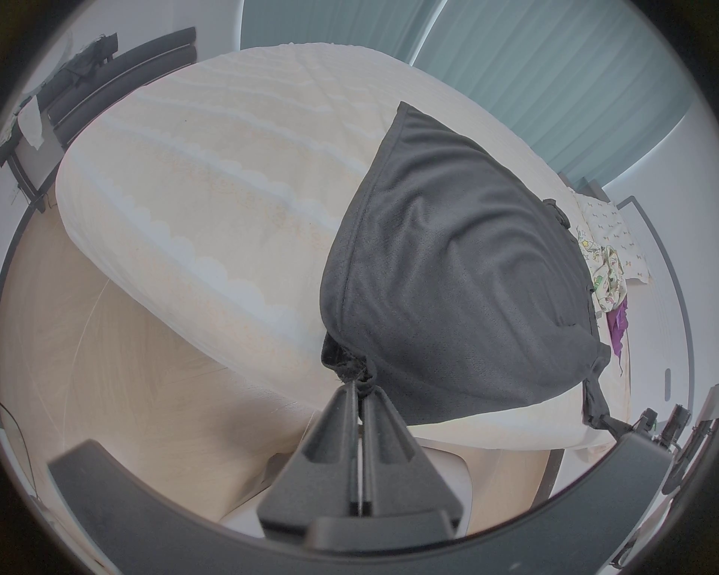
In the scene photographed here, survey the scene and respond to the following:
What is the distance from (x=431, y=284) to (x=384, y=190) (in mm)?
93

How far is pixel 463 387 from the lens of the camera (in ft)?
0.43

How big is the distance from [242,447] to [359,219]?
593mm

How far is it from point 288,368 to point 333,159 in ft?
0.59

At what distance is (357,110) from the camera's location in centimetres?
21.7

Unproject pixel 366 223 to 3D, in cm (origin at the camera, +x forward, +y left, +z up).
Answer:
(14.6, -0.6, 4.9)

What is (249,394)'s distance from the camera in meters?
0.43

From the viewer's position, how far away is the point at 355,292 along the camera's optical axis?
125 millimetres

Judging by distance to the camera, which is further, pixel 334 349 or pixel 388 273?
pixel 388 273

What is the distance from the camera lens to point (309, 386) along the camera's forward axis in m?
0.11

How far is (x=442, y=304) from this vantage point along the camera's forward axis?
141 millimetres

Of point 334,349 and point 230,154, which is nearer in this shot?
point 334,349

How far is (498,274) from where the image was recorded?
16.4 cm

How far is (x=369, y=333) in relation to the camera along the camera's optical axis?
0.399 ft

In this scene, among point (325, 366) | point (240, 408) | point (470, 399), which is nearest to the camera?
point (325, 366)

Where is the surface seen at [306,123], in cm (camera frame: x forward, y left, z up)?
(17.6, 5.8, 18.5)

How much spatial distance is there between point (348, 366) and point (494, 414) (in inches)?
5.48

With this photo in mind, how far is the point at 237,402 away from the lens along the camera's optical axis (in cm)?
40.5

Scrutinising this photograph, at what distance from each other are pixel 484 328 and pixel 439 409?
75 millimetres

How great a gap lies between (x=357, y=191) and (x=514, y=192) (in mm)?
256

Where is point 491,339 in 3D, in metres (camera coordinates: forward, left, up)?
(0.144, -0.114, -0.045)

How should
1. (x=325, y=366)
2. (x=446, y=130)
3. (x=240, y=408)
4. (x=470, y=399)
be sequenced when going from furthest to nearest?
(x=240, y=408)
(x=446, y=130)
(x=470, y=399)
(x=325, y=366)

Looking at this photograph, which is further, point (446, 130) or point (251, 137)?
point (446, 130)
